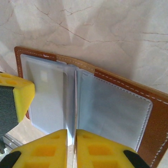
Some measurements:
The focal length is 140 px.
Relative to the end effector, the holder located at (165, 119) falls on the right.
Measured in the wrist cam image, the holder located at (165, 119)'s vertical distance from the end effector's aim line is 14 millimeters up.
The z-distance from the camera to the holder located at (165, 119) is 87 millimeters.
